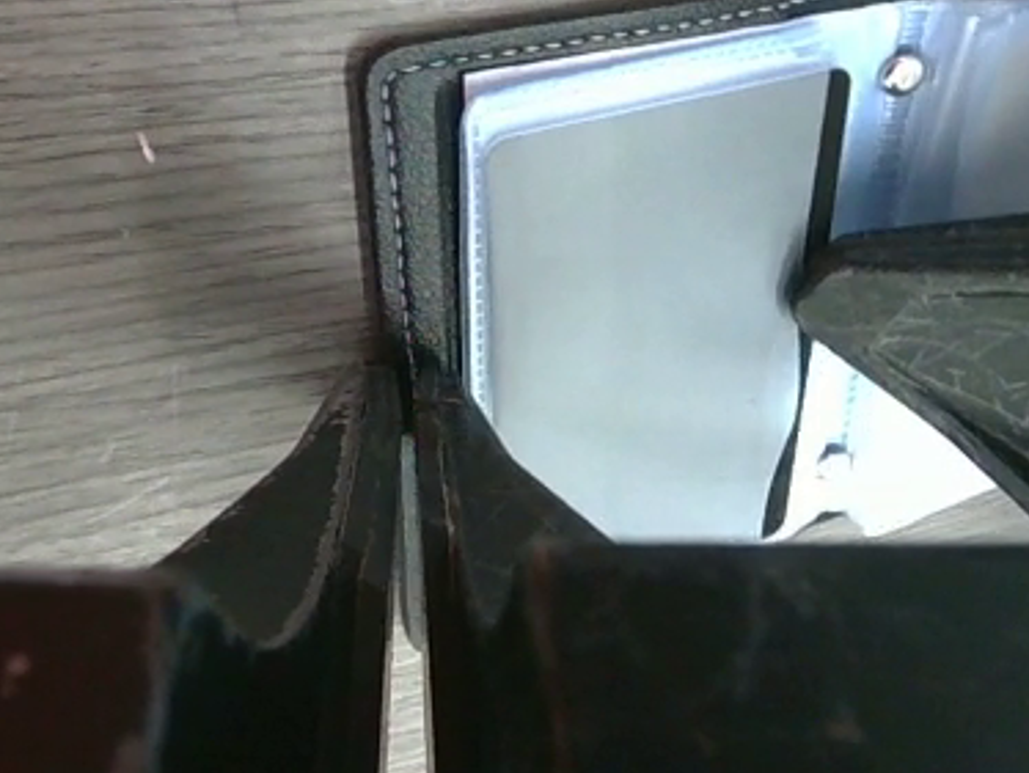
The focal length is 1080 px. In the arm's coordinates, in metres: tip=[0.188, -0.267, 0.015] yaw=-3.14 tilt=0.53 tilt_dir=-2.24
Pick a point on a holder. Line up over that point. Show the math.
Holder: pixel (394, 144)
Spot straight below the gripper: (398, 389)
Gap right in the picture ~ -0.001 m
Gap up in the picture ~ 0.036 m
Picture right, in the arm's axes = (cos(yaw), sin(yaw)) = (cos(-3.14), sin(-3.14)) = (-1.000, -0.002)
Picture up, in the arm's axes = (-sin(yaw), cos(yaw)) = (0.002, -1.000)
Move = gap right * picture right + gap up * picture up = -0.001 * (-1.000, -0.002) + 0.036 * (0.002, -1.000) = (0.001, -0.036) m
Goal = tip + move = (0.188, -0.267) + (0.001, -0.036) = (0.189, -0.303) m
Length of the move = sqrt(0.001**2 + (-0.036)**2) = 0.036 m
Lined up before the move (within 0.02 m)? 0.036 >= 0.02, so no
